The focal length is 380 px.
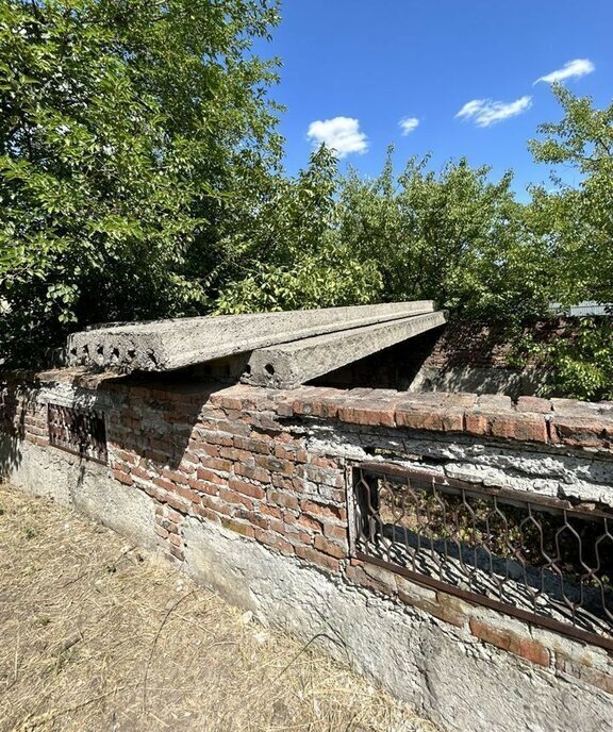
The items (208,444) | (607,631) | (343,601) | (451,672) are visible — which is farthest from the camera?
(208,444)

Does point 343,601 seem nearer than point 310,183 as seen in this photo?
Yes

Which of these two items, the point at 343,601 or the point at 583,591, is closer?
the point at 583,591

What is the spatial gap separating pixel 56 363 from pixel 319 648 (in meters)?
4.04

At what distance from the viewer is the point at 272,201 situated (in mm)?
6141

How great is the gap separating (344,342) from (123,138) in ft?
9.72

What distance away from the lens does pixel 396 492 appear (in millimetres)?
2750

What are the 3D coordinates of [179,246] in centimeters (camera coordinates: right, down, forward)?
(-172, -162, 510)

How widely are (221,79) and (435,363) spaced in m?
7.40

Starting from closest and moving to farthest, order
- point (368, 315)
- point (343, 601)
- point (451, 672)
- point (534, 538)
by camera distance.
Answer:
point (451, 672) → point (343, 601) → point (534, 538) → point (368, 315)

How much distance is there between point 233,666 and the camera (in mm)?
2213

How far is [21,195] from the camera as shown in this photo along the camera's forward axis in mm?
3520

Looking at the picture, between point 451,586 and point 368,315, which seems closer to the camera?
point 451,586

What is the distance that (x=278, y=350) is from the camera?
7.86 feet

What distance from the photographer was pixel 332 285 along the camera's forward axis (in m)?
5.87

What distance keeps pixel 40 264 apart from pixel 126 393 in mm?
1364

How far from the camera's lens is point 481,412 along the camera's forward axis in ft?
5.34

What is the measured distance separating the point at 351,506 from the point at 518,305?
8.16 meters

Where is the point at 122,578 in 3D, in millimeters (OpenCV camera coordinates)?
(-1449, 1676, 2969)

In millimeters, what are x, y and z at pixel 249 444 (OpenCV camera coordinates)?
(-356, 489, 2352)

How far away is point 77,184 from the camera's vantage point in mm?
3582

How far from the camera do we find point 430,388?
9.73 meters

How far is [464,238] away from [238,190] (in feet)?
18.7
